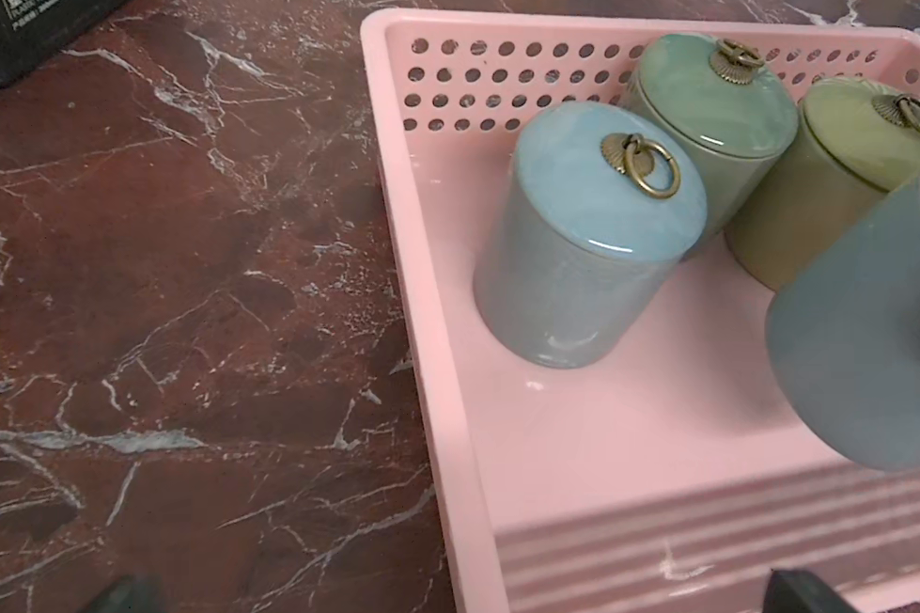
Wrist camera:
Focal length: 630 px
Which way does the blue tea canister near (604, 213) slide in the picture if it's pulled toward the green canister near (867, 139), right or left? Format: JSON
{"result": "right"}
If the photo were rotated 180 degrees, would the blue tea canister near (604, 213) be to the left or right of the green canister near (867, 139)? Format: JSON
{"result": "right"}
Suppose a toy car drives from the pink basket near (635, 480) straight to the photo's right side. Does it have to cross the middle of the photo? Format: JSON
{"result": "no"}
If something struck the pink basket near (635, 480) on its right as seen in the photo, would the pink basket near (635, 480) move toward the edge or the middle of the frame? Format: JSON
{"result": "the middle"}
